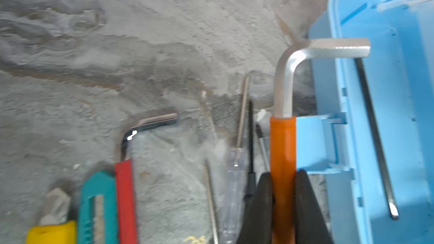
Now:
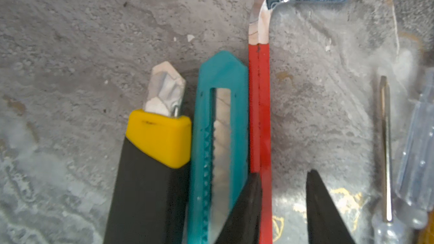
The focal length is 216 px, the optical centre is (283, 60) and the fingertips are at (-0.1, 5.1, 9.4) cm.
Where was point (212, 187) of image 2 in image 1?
out of view
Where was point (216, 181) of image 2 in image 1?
out of view
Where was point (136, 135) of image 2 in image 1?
[33, 243]
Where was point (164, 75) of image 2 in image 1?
[55, 198]
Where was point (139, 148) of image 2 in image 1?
out of view
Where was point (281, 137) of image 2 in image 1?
[145, 214]
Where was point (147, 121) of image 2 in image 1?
[41, 232]
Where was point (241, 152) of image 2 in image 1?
[112, 233]
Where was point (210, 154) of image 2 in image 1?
[91, 241]
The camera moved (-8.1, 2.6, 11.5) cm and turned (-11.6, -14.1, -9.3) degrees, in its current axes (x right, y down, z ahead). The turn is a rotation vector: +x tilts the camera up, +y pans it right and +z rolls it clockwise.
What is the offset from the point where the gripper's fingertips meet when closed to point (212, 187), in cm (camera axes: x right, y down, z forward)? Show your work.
Same point in image 1: out of view, so can't triangulate
Depth ≈ 10.4 cm
Right of the camera ≈ -3.4 cm
Down from the camera ≈ 5.7 cm
From the fingertips = (right, down, depth) - fingertips = (-3.4, 5.7, 10.4) - (-0.1, 5.1, 9.4) = (-3.3, 0.6, 1.0) cm
Would closing now pinch that exact spot? maybe
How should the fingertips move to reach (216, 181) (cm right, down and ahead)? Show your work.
Same point in image 1: out of view, so can't triangulate
Depth ≈ 10.4 cm
Right of the camera ≈ -3.2 cm
Down from the camera ≈ 5.4 cm
From the fingertips = (right, down, depth) - fingertips = (-3.2, 5.4, 10.4) - (-0.1, 5.1, 9.4) = (-3.1, 0.3, 1.0) cm
Would closing now pinch that exact spot? maybe
